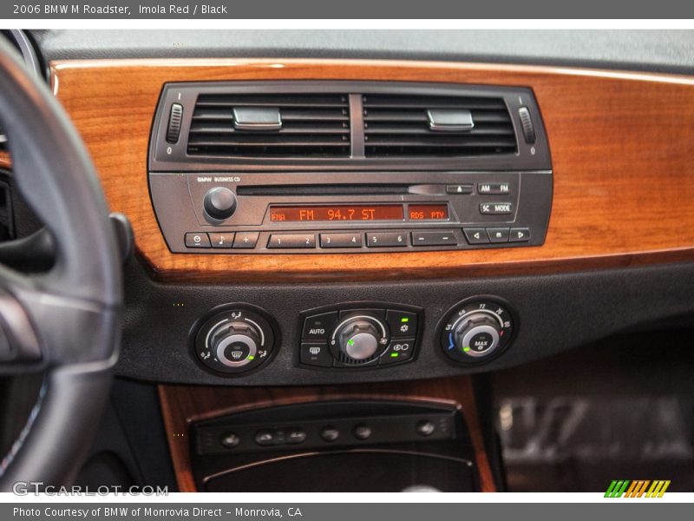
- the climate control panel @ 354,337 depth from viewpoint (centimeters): 77.1
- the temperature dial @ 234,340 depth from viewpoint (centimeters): 75.8
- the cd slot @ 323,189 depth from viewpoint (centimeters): 75.7
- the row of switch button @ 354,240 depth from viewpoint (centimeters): 75.3
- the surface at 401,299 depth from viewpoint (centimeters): 77.7
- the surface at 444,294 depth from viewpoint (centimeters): 78.4
